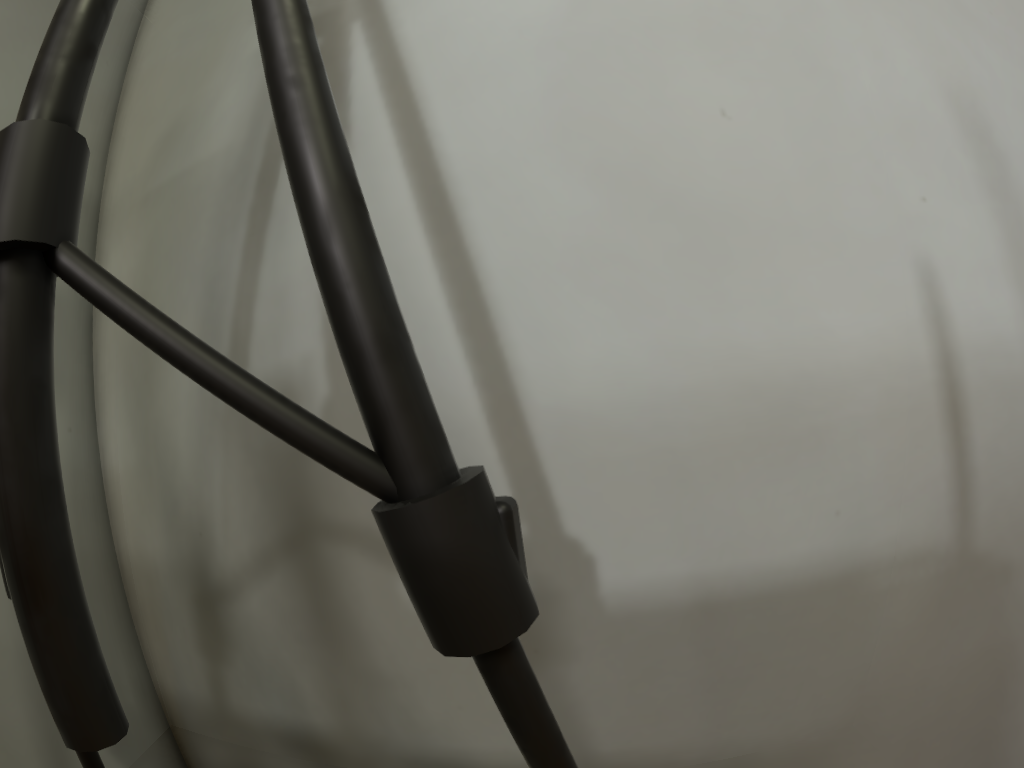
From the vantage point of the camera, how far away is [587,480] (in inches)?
12.84

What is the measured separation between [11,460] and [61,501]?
25mm

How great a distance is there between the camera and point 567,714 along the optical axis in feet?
1.064

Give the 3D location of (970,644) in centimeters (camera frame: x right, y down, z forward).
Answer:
(37.5, 21.3, 25.0)

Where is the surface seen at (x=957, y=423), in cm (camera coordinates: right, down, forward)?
(32.4, 2.9, 26.5)

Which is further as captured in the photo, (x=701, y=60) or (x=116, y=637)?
(x=116, y=637)

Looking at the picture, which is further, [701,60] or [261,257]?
[261,257]

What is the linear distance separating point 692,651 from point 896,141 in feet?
1.351

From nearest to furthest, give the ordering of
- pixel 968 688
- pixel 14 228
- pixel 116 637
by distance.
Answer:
pixel 14 228
pixel 968 688
pixel 116 637

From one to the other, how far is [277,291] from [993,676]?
0.713m

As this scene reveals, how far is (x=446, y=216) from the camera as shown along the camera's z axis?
35.2 cm

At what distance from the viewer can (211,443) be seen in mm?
399

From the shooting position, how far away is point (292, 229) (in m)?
0.382

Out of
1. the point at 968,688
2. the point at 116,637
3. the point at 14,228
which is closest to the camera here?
the point at 14,228

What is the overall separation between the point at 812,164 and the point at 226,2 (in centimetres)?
66.4

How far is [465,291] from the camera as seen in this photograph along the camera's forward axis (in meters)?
0.347

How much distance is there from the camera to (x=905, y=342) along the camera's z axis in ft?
0.910

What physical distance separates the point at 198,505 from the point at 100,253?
1.126 ft

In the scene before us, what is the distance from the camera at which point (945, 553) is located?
0.263 m

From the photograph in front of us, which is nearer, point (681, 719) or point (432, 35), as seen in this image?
point (681, 719)

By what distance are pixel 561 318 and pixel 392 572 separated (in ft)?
0.736

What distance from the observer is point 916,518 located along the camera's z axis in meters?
0.272

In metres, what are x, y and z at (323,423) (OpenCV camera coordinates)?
(-0.062, 0.013, 0.157)
